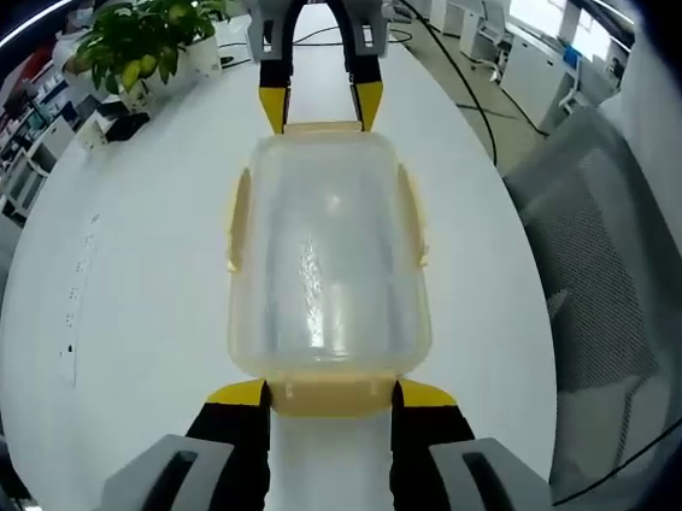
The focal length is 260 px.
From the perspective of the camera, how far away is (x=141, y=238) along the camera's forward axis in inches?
9.58

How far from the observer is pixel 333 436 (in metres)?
0.162

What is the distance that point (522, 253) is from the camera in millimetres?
229

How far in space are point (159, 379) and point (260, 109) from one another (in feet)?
1.276

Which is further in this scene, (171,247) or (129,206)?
(129,206)

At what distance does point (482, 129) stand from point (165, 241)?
204.0 cm

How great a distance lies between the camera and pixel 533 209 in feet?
0.833

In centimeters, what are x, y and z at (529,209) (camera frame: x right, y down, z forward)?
(24.4, -6.2, 25.9)

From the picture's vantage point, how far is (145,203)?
10.52 inches

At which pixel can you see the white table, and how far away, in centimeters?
(131, 281), 21.9 centimeters

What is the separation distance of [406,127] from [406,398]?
0.330 m

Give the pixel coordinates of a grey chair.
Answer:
[607, 256]

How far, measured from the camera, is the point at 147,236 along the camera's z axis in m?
0.243

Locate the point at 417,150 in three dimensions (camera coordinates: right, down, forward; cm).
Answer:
(9.6, -13.2, 29.0)

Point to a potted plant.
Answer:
(143, 41)

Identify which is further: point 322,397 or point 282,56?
point 282,56

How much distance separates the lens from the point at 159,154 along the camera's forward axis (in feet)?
1.018

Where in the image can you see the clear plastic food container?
[327,256]

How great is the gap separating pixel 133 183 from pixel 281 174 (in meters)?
0.305

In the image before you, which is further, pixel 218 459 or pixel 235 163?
pixel 235 163

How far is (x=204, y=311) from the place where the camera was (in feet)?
0.678
